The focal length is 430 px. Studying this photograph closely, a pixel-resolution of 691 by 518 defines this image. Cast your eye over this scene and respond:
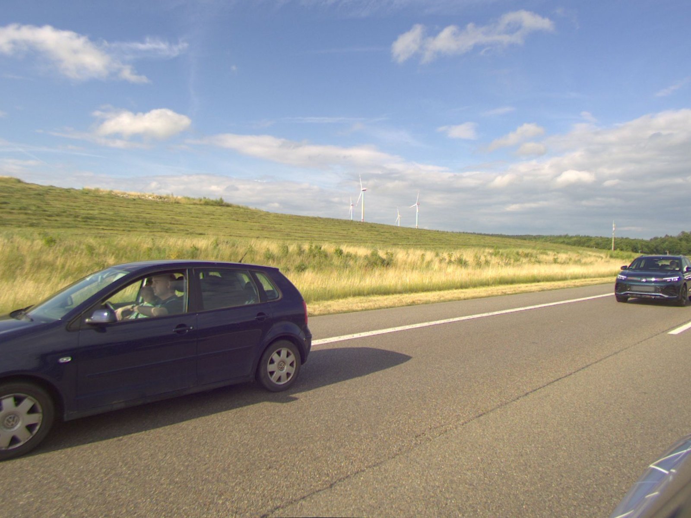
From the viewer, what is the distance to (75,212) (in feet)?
132

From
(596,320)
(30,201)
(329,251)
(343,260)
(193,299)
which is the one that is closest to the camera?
(193,299)

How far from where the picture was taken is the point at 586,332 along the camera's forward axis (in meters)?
8.87

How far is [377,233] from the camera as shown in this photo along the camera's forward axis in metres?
70.5

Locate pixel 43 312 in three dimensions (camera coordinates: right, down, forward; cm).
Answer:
(-296, 51, 404)

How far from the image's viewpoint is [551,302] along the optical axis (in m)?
14.8

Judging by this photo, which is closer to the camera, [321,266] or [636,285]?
[636,285]

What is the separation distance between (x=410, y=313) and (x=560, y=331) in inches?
151

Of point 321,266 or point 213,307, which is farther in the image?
point 321,266

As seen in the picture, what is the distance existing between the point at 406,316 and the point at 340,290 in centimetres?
576

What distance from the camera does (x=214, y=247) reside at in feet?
100

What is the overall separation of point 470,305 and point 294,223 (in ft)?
171

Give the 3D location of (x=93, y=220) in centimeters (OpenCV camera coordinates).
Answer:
(-2335, -345, 3823)

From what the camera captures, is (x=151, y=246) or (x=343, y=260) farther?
(x=343, y=260)

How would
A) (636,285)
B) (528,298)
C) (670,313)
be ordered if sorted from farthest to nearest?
1. (528,298)
2. (636,285)
3. (670,313)

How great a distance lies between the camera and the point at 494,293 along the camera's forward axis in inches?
713

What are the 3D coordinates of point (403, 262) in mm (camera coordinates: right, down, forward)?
(4662, 274, 35264)

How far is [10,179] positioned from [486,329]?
80.3 meters

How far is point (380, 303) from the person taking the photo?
1357 cm

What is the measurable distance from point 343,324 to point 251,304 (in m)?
5.25

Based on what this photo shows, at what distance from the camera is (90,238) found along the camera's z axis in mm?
27117

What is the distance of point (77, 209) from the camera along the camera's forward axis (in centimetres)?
4258

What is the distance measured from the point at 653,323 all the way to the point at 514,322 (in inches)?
126
